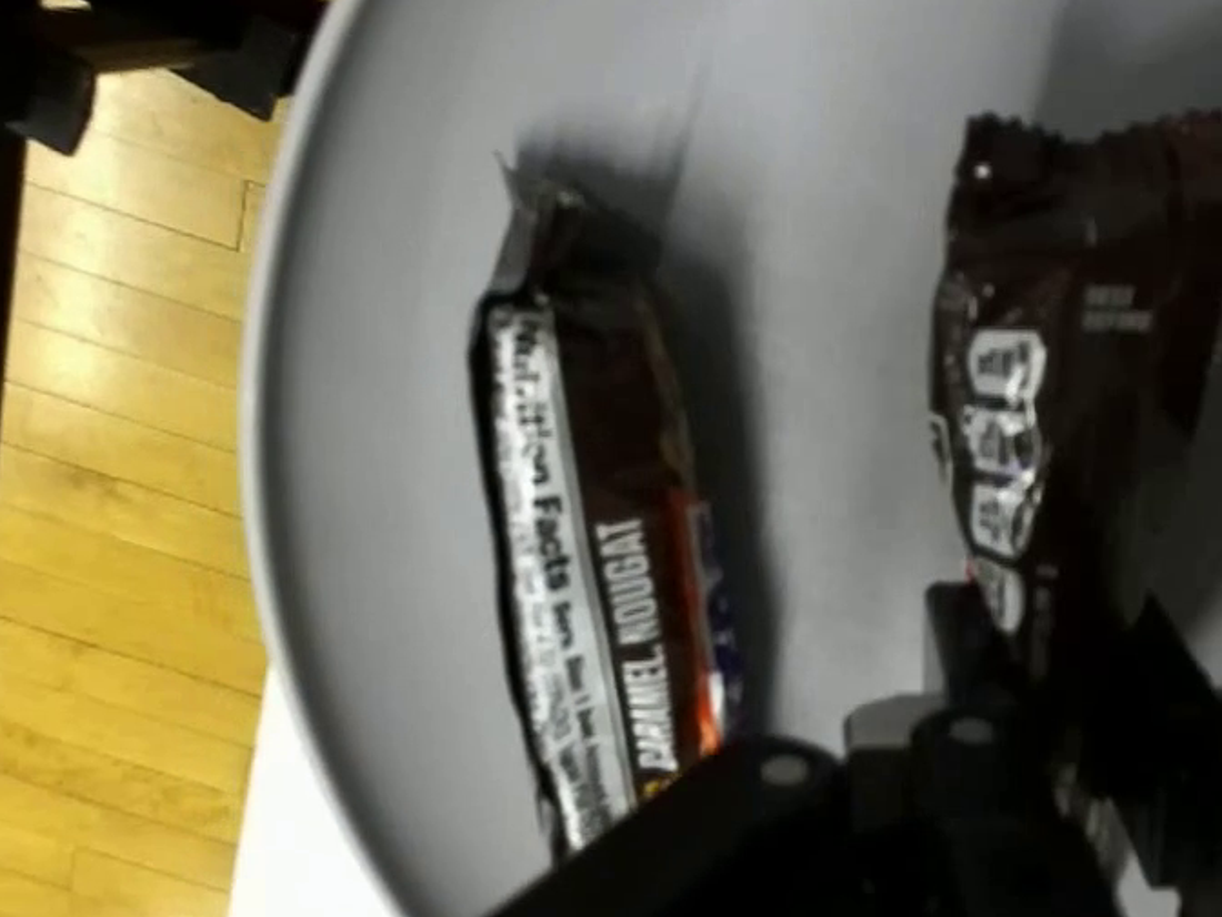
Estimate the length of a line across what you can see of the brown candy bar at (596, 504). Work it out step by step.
Actual span ≈ 2.4 cm
Endpoints: (494, 522), (694, 488)
Span in pixels = sqrt((694 - 494)^2 + (522 - 488)^2) = 203 px
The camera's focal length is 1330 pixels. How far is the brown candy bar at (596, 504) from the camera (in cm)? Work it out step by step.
Distance from the camera = focal length * actual span / span in pixels = 1330 * 2.4 / 203 = 15.7 cm
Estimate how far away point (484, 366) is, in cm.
14.8
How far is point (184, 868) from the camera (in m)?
1.363
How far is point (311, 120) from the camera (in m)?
0.154
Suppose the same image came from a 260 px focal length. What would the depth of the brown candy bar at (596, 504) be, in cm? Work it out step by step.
Distance from the camera = focal length * actual span / span in pixels = 260 * 2.4 / 203 = 3.1 cm
